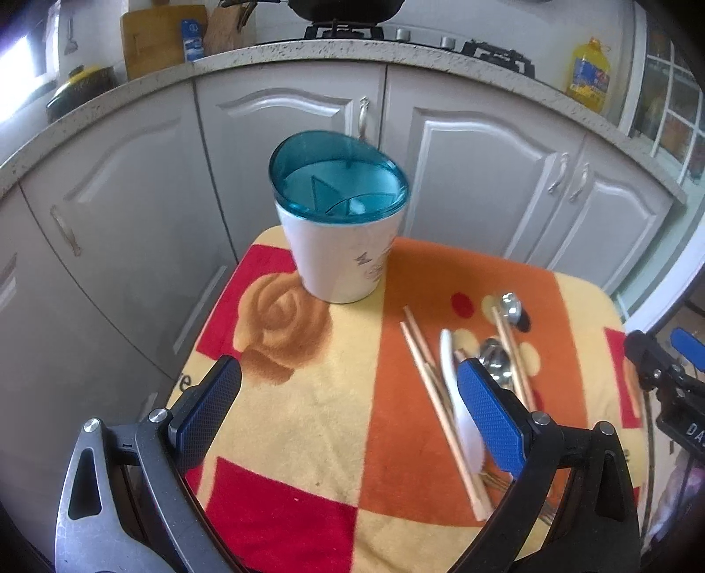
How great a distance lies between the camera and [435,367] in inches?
9.02

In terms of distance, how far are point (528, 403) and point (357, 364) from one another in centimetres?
17.5

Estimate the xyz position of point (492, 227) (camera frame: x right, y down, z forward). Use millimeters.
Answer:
(350, -148, 583)

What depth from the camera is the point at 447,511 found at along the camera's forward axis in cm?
14.8

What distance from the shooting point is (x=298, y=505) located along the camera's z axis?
15.0cm

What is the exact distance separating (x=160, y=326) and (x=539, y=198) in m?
0.974

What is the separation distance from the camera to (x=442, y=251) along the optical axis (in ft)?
1.087

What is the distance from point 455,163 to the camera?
487 millimetres

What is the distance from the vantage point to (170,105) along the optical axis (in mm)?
399

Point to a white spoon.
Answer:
(456, 400)

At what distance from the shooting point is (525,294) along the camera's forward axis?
295 mm

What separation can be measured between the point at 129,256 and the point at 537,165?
2.896ft

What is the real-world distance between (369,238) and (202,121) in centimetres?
59.7

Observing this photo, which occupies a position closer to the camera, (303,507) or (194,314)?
(303,507)

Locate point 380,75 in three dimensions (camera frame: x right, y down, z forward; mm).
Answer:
(57, -387, 380)

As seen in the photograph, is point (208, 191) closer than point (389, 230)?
No

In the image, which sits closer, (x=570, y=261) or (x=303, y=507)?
(x=303, y=507)

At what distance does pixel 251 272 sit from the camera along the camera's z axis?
28.9 centimetres
